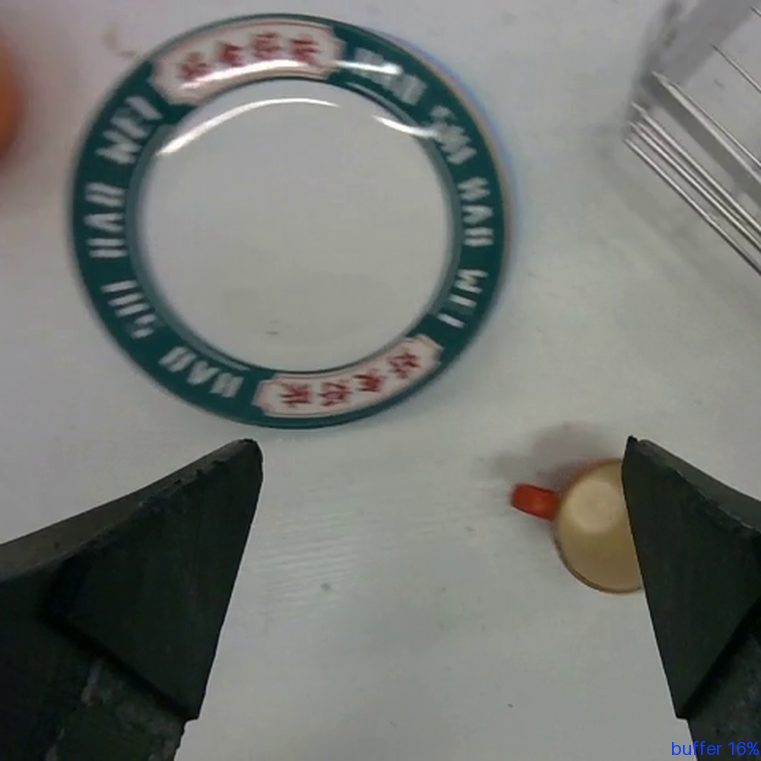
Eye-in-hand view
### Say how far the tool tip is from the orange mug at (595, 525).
Around 170 millimetres.

